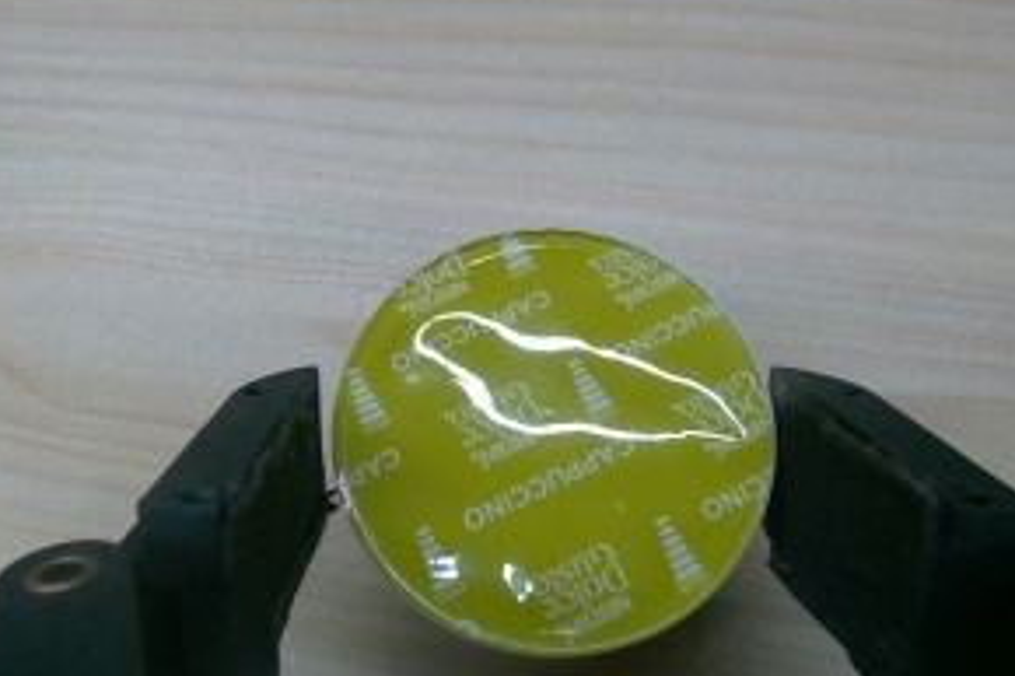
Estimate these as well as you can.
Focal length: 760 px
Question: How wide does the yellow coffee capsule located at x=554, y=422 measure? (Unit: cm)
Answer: 5 cm

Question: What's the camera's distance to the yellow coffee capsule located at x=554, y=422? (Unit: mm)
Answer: 80 mm

